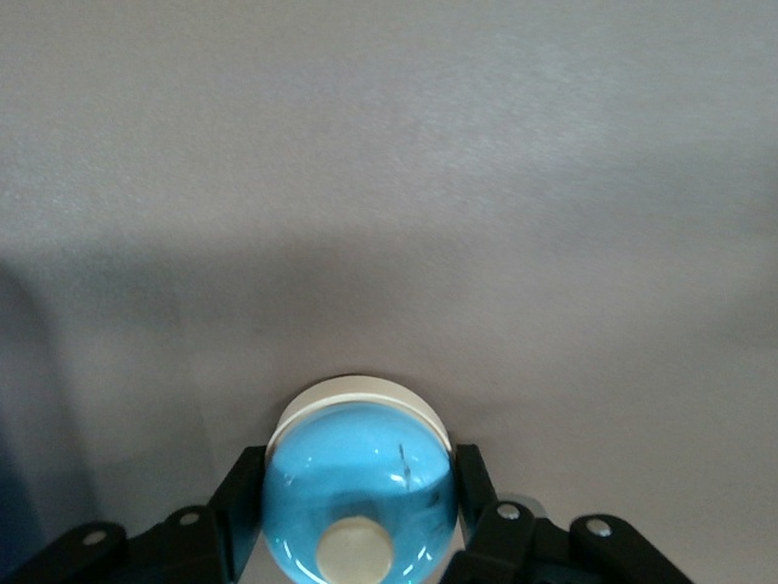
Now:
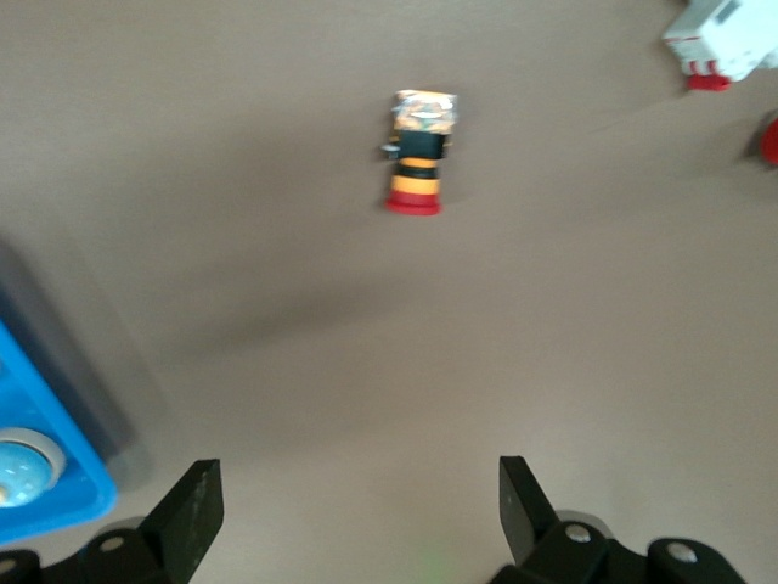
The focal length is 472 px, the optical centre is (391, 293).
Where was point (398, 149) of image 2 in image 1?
out of view
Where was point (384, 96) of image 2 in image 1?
out of view
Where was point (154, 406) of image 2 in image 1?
out of view
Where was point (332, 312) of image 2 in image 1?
[654, 519]
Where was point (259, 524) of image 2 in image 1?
out of view
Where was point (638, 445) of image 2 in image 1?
out of view
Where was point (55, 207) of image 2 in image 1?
[161, 234]
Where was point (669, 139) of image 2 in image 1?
out of view
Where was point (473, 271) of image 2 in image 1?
out of view
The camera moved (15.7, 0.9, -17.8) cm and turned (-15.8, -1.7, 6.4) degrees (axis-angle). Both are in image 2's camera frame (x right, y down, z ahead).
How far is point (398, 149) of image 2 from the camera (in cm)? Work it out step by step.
Match in image 1: out of view, so can't triangulate
Depth ≈ 29.6 cm
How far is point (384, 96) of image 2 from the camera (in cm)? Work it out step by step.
Match in image 1: out of view, so can't triangulate
Depth ≈ 30.2 cm
